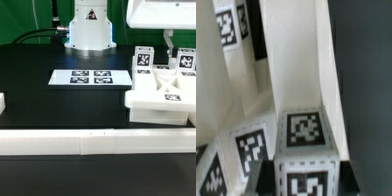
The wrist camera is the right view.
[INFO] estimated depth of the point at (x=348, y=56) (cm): 18.7
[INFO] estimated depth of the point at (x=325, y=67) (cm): 15.9
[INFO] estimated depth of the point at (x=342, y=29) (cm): 17.9
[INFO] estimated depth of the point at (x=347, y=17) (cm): 17.6
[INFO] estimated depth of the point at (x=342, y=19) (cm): 17.6
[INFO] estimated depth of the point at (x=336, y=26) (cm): 17.8
